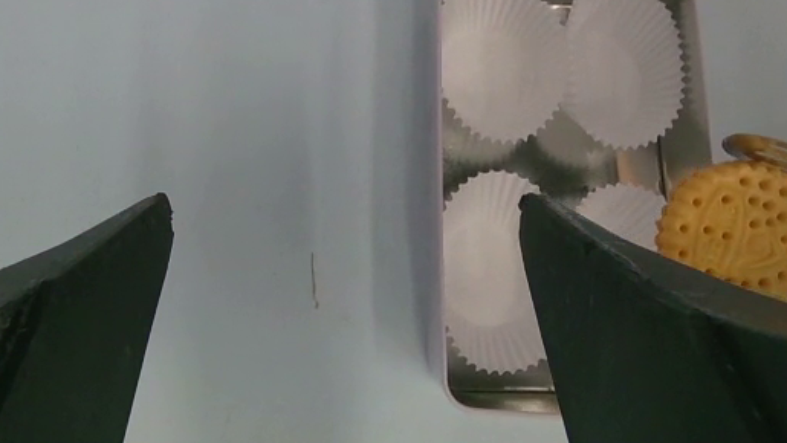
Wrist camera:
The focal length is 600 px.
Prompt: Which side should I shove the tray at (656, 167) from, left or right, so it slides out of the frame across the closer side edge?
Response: left

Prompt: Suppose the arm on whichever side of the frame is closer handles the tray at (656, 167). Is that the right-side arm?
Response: yes

